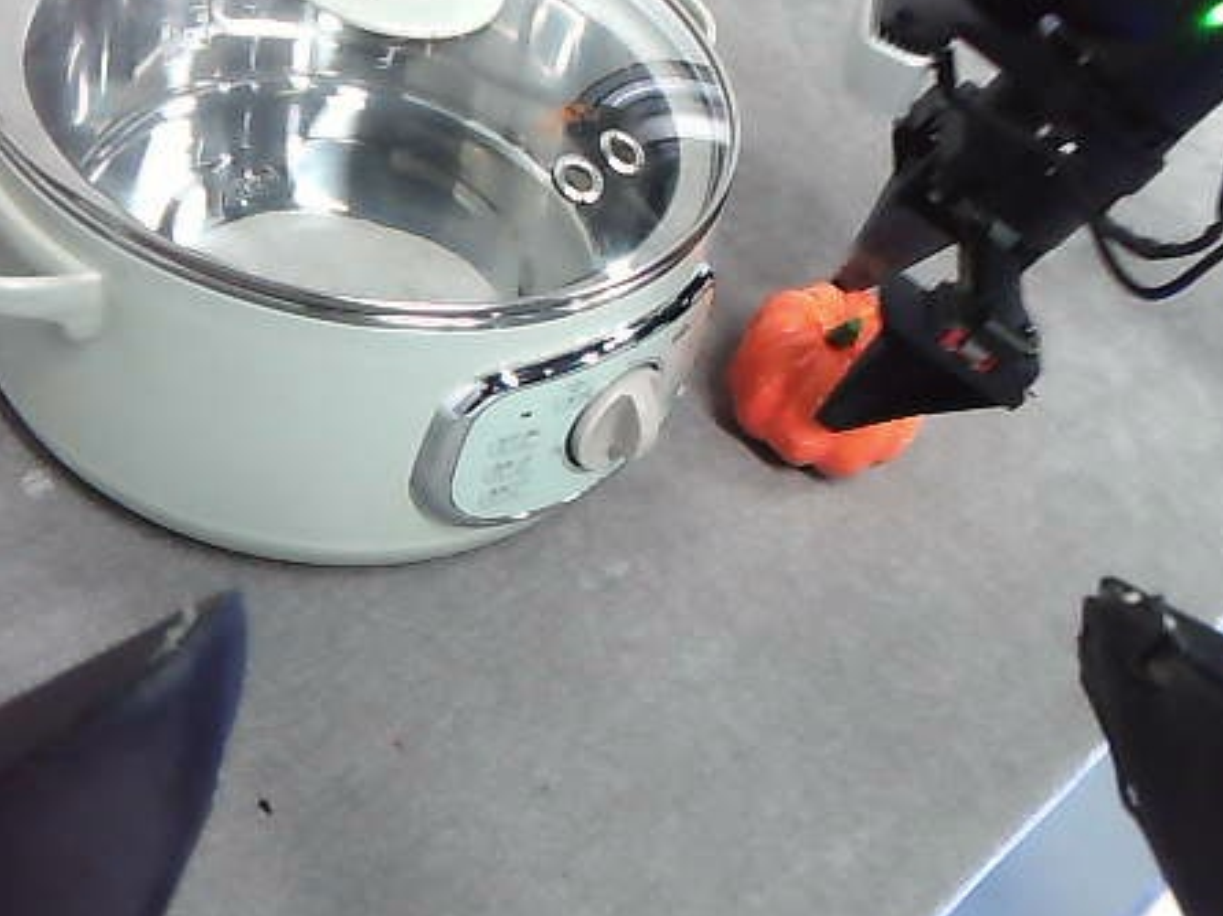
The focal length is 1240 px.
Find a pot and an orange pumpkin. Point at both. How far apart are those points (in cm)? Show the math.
Pot: pixel (335, 160), depth ≈ 49.5 cm
Orange pumpkin: pixel (804, 338), depth ≈ 49.0 cm
Difference in the image plane ≈ 19.9 cm
Depth difference = 49.5 - 49.0 = 0.5 cm
Straight-line distance = sqrt(difference in the image plane^2 + depth difference^2) = sqrt(19.9^2 + 0.5^2) = 19.9 cm
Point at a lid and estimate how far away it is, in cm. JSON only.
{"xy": [409, 141], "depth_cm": 48.1}
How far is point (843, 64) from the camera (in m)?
0.753
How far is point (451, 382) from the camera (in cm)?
34.7
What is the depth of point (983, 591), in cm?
50.5
